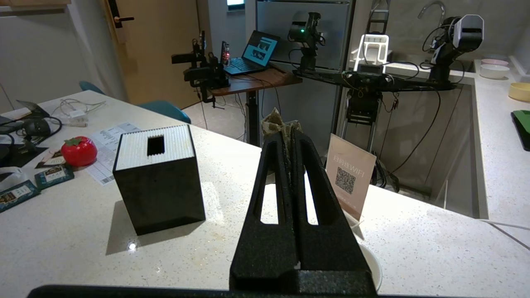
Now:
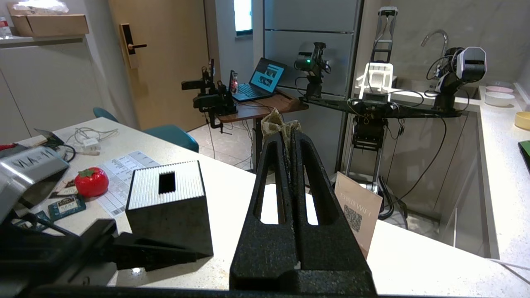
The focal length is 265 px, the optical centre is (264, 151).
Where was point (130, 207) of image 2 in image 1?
[117, 168]
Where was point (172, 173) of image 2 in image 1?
[161, 136]
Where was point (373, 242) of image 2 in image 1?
[366, 206]
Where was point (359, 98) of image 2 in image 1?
[354, 70]
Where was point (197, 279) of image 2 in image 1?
[189, 242]
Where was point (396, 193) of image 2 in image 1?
[388, 167]
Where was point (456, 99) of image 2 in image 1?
[451, 72]
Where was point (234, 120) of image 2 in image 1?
[226, 93]
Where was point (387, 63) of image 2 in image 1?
[383, 35]
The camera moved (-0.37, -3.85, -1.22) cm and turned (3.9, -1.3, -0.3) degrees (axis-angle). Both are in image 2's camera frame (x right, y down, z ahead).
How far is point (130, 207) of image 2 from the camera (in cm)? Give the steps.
Match in image 1: (117, 168)
Lens distortion: small
Without the rotation = (117, 168) rotated by (-3.9, 1.3, 0.3) degrees = (124, 185)
Shift in y = 185 - 207 = -22 px
Pixels from centre = 185 - 151 = 34 px
Depth = (focal length * move down - pixels from centre * move ahead) / shift = (265 * (-3.85) - 34 * (-1.22)) / (-22) = (-1020.25 - (-41.48)) / (-22) = -978.77 / (-22) = 44.5 cm
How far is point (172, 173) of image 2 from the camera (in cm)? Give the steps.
Match in image 1: (161, 136)
Lens distortion: small
Without the rotation = (161, 136) rotated by (-3.9, 1.3, 0.3) degrees = (168, 154)
Shift in y = 154 - 173 = -19 px
Pixels from centre = 154 - 151 = 3 px
Depth = (focal length * move down - pixels from centre * move ahead) / shift = (265 * (-3.85) - 3 * (-1.22)) / (-19) = (-1020.25 - (-3.66)) / (-19) = -1016.59 / (-19) = 53.5 cm
